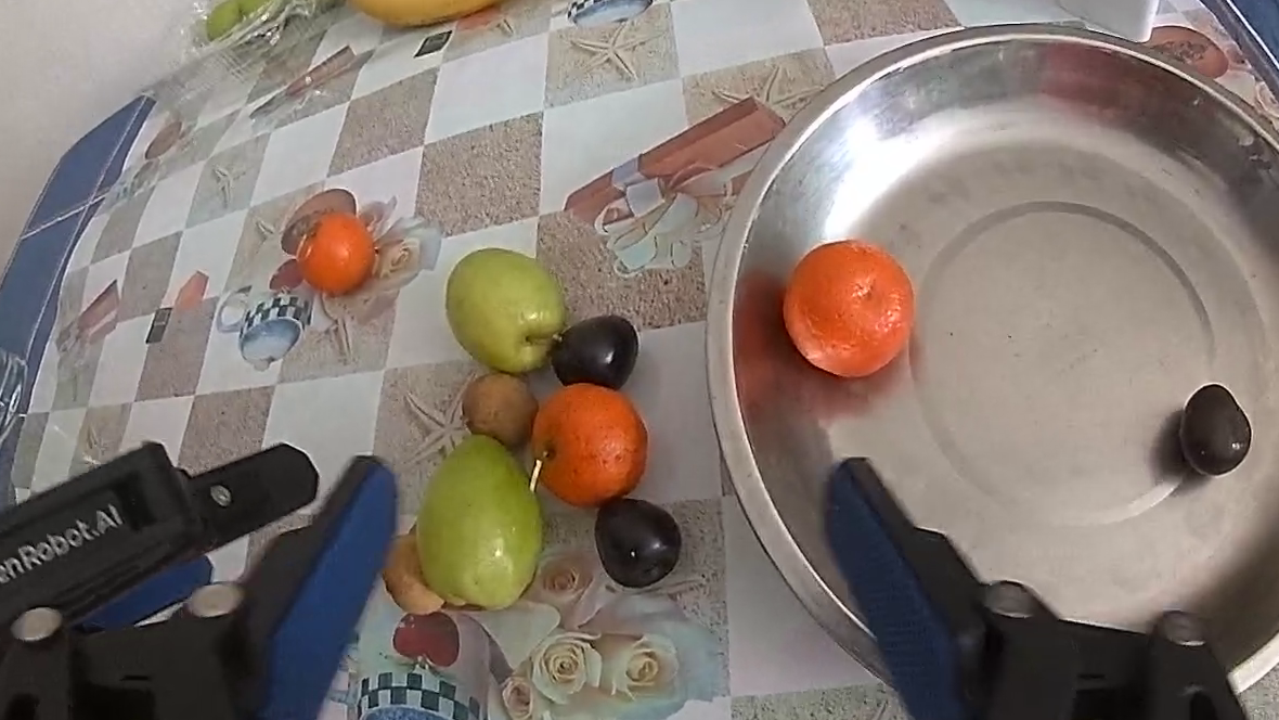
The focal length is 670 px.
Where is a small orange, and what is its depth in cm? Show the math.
Position in the image: (852, 295)
Opposite edges: (824, 370), (874, 245)
Size in pixels = √((874 - 824)² + (370 - 245)²) = 135 px
Actual size ≈ 3.9 cm
Distance = focal length · actual size / size in pixels = 670 · 3.9 / 135 = 19.4 cm
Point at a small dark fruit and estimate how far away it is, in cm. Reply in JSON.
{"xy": [635, 536], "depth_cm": 17.3}
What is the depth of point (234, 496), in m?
0.138
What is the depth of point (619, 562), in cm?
17.4
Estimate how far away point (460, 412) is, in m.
0.240
